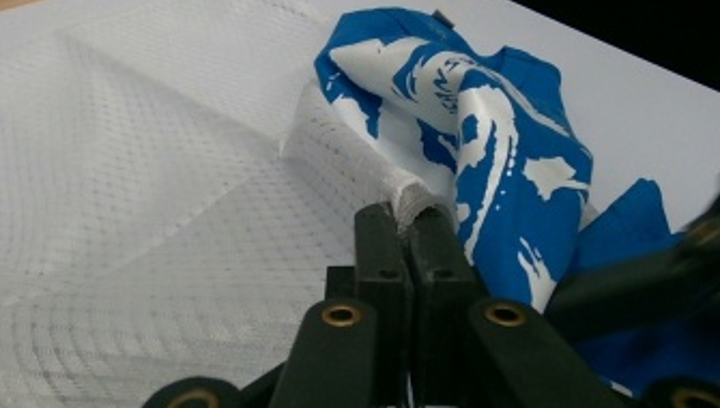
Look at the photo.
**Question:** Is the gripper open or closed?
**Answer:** The gripper is closed.

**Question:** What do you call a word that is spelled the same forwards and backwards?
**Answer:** It is called a palindrome.

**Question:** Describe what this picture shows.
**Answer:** A black gripper pinches a piece of white mesh fabric on a white surface, with a crumpled blue and white patterned cloth beside it.

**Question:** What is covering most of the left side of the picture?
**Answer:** White mesh fabric

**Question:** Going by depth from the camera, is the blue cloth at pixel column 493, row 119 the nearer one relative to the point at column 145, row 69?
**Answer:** yes

